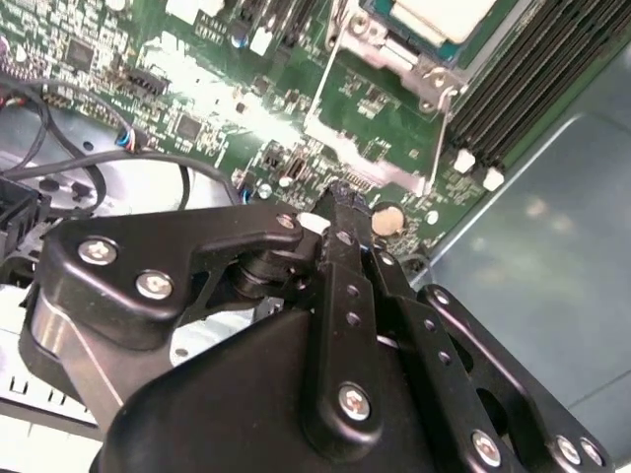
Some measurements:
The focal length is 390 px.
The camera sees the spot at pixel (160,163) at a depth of 0.231 m.
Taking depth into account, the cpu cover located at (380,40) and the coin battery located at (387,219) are 0.097 m apart.
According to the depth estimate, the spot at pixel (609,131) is 0.173 m from the camera.
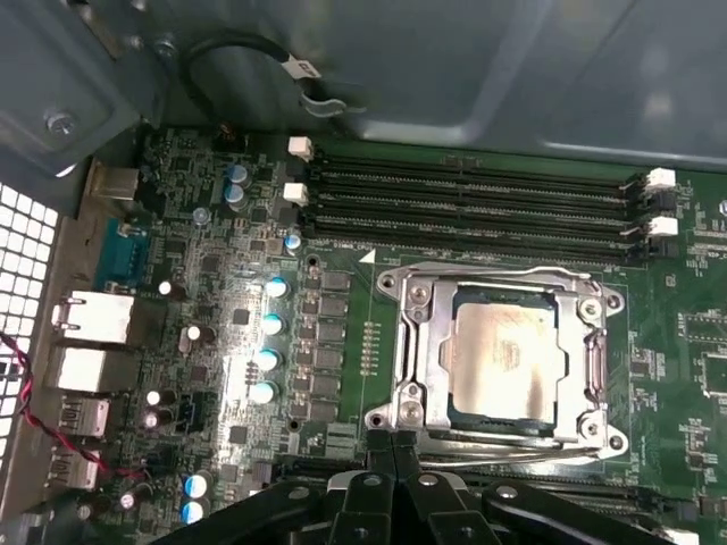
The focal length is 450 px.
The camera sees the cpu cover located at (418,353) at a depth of 0.177 m.
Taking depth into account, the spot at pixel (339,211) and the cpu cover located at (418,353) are 0.067 m apart.
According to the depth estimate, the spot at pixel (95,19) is 0.120 m from the camera.
